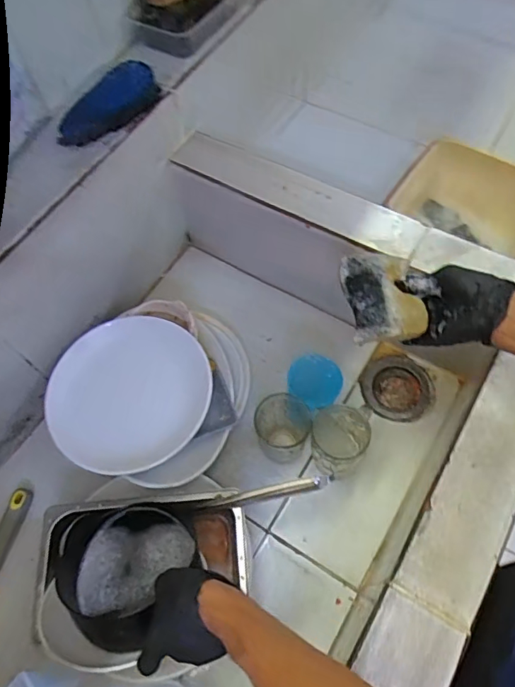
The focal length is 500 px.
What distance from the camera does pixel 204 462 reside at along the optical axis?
27.59 inches

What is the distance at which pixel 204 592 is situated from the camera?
43.8cm

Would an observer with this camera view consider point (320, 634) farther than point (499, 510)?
Yes

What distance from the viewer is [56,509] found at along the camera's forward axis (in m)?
0.659

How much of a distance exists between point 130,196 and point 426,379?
557 mm

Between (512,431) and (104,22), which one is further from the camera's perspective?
(104,22)

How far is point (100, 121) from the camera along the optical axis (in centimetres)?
66.9

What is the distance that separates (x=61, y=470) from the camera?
0.759 m

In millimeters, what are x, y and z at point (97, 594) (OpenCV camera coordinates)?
(-197, 310, 608)

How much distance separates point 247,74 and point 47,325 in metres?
0.789

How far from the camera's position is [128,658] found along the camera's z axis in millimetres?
538

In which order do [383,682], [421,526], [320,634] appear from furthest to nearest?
[320,634]
[421,526]
[383,682]

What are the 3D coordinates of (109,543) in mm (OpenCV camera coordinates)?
(-190, 257, 634)

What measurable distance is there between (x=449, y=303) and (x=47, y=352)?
598 millimetres

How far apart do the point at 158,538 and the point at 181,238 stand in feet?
1.502

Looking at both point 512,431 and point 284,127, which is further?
point 284,127

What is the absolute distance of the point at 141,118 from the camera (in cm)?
69.9

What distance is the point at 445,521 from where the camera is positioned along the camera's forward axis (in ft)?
1.656

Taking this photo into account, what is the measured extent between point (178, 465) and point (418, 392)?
0.418m

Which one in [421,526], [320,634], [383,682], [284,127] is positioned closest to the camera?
[383,682]

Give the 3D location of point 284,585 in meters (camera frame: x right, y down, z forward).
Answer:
(0.037, 0.331, 0.673)

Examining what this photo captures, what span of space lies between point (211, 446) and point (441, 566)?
0.336 meters

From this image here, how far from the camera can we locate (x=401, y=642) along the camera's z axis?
45.8 centimetres
